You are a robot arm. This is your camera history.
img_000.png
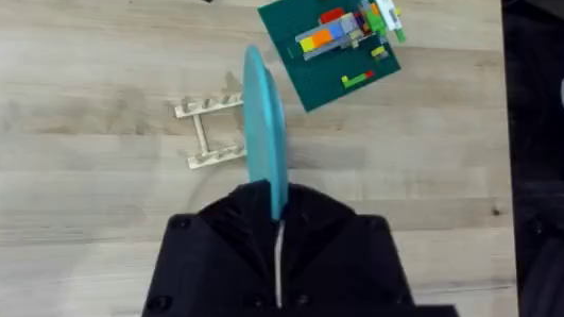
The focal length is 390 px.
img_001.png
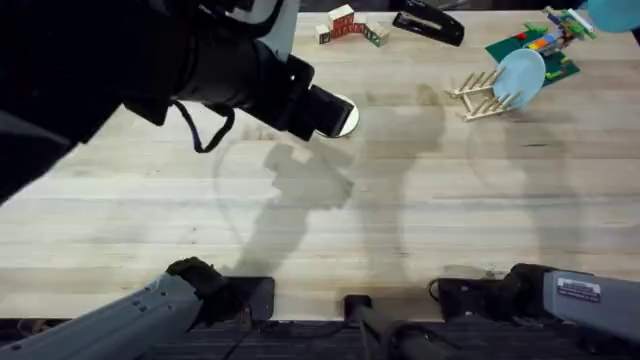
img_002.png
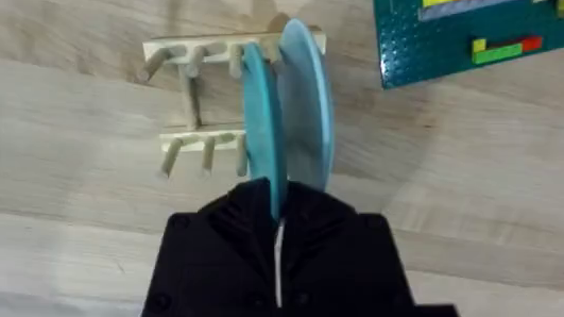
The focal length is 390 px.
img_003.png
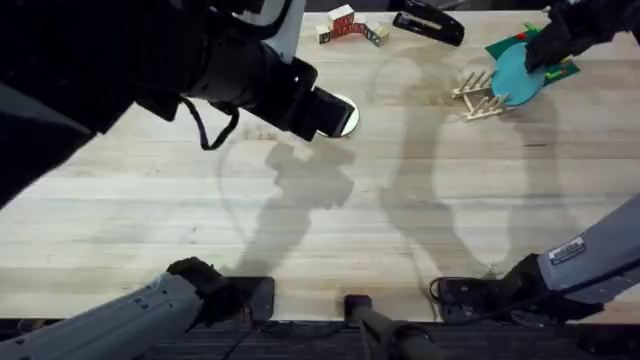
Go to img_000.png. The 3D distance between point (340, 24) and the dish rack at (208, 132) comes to 22 centimetres.
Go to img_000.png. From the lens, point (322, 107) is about 55 centimetres away.
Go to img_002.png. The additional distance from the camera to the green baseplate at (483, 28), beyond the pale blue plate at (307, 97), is 7 centimetres.
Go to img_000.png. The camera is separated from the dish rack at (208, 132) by 52 centimetres.
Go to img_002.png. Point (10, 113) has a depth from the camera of 29 centimetres.
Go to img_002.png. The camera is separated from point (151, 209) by 34 centimetres.
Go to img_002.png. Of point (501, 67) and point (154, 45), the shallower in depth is point (154, 45).
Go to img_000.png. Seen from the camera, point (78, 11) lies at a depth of 50 centimetres.
